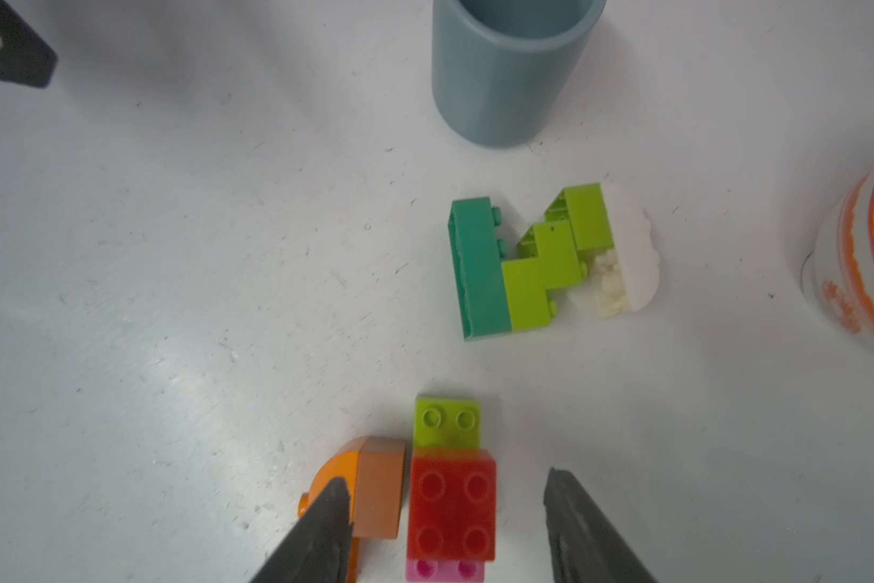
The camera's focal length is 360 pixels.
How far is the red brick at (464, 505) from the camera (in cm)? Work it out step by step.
Actual size ≈ 3.1 cm
Edges: (409, 504), (496, 507)
Apparent size = √((496 − 409)² + (507 − 504)²) = 87 px
Depth = focal length × actual size / apparent size = 360 × 3.1 / 87 = 12.8 cm
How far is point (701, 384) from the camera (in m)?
0.196
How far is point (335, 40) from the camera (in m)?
0.223
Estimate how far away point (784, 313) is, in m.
0.206
